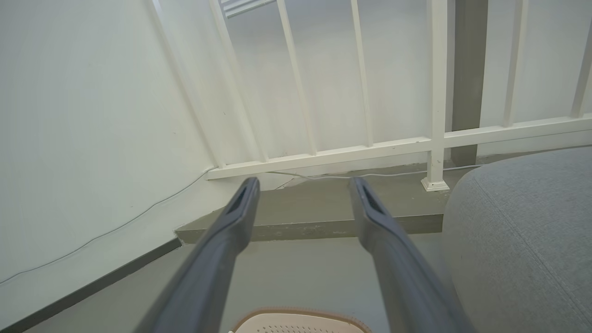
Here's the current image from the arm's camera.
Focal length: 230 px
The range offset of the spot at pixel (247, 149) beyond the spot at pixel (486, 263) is 69.7 centimetres.
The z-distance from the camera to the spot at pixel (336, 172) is 106.4 centimetres.
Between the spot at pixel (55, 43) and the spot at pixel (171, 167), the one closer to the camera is the spot at pixel (55, 43).
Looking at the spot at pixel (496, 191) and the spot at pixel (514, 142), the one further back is the spot at pixel (514, 142).
